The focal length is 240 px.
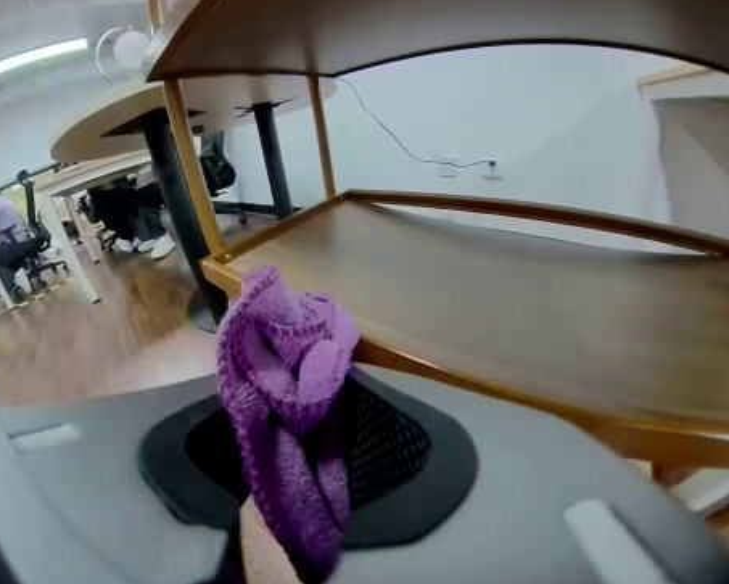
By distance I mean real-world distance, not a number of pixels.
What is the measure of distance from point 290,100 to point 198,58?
67.5 centimetres

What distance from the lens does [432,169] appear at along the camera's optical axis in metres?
1.008

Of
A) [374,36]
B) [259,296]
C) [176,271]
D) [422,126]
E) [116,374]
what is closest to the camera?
[259,296]

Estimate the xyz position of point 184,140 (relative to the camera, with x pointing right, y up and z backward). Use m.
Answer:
(-0.168, 0.140, -0.161)

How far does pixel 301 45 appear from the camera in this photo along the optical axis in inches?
6.05

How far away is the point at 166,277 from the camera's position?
3.629 feet

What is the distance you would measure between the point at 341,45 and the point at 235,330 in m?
0.282

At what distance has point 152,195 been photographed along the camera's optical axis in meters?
1.254

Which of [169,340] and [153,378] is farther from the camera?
[169,340]

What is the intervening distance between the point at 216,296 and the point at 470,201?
0.761 m

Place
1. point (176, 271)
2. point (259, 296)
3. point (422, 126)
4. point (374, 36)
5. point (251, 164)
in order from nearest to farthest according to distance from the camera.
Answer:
point (259, 296), point (374, 36), point (422, 126), point (176, 271), point (251, 164)

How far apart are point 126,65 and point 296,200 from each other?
1267 millimetres

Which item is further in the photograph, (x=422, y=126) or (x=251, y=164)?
(x=251, y=164)

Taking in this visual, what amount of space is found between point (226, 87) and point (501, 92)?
3.033ft

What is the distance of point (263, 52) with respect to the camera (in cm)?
14.5

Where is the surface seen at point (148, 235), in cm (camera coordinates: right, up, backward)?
(-157.8, 36.3, -132.7)

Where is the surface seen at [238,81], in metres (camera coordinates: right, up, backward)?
(-0.234, 0.410, -0.322)

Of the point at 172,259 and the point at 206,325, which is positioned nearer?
the point at 206,325

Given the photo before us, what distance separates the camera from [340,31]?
140mm

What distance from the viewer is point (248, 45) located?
124mm

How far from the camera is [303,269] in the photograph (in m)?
0.225

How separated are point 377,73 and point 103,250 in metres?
2.988

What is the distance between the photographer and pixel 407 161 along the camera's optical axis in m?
1.041
